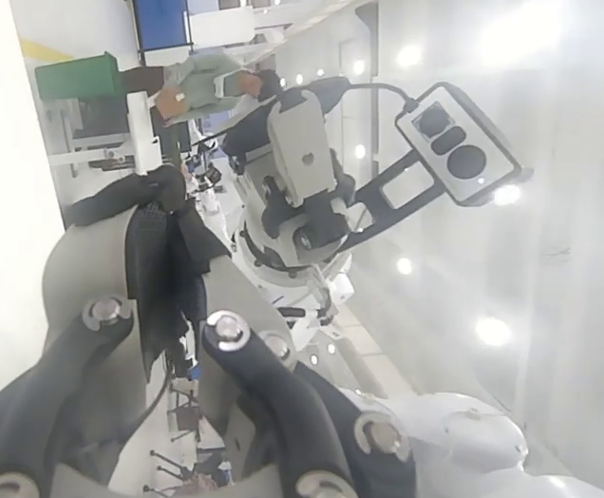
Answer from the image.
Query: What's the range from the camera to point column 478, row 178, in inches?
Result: 10.6 inches
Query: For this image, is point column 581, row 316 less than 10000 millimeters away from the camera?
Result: yes
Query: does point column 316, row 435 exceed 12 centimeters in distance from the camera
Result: no
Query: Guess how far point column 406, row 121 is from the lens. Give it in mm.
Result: 279 millimeters
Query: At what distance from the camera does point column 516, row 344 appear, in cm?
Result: 579.9 centimeters
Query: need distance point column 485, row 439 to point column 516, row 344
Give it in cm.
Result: 567.1 centimeters
